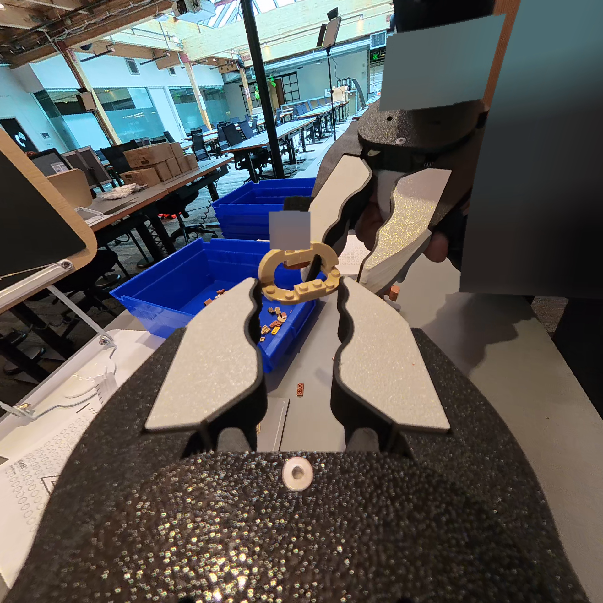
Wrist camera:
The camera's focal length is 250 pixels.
Tell me the distance from the viewpoint to point (506, 360). Answer in cm.
31.9 cm
camera to point (305, 198) longer than camera to point (481, 465)?
yes
What distance is point (13, 207) from the camera at, in cm?
35.0 cm
